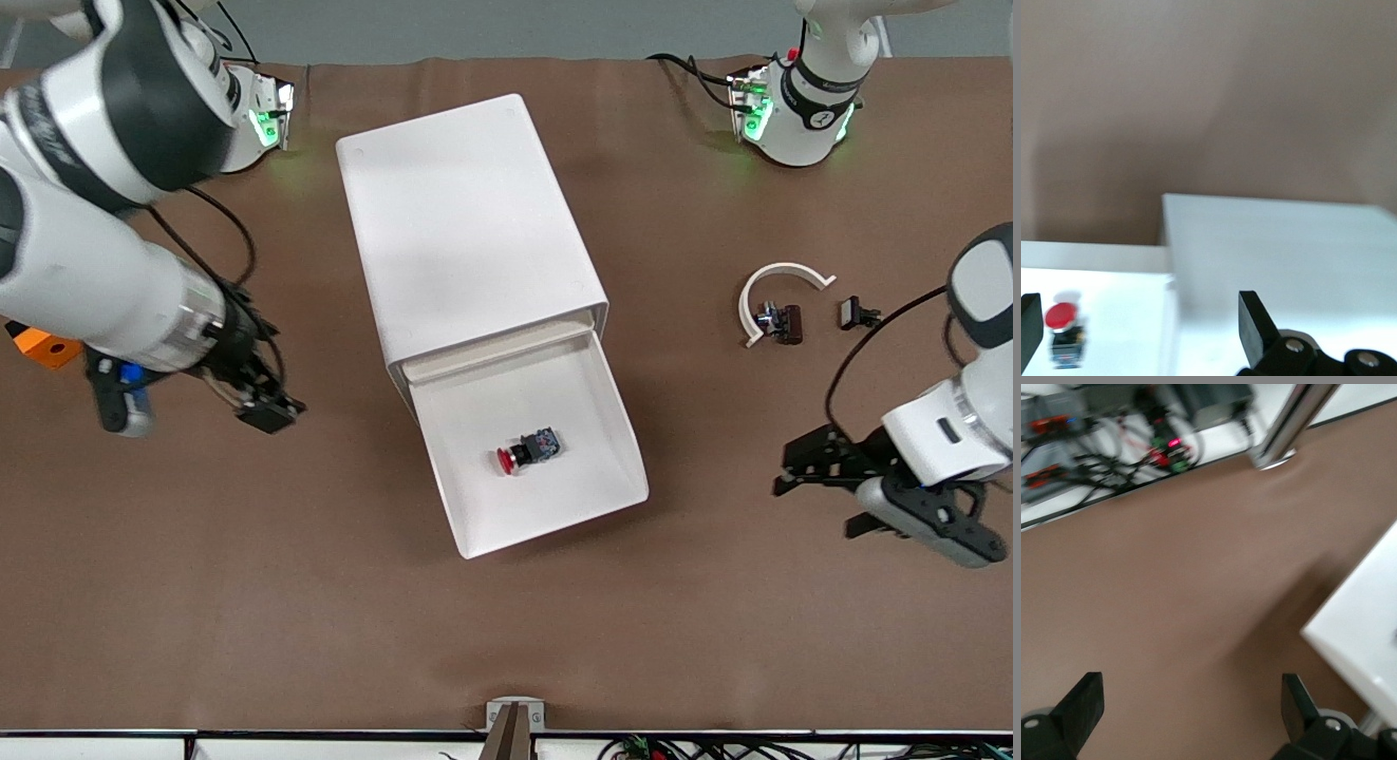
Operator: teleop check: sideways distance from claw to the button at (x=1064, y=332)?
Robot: left by 10.5 cm
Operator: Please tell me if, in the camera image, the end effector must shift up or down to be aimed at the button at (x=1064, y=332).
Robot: down
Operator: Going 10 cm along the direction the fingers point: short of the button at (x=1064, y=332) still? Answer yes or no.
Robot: yes
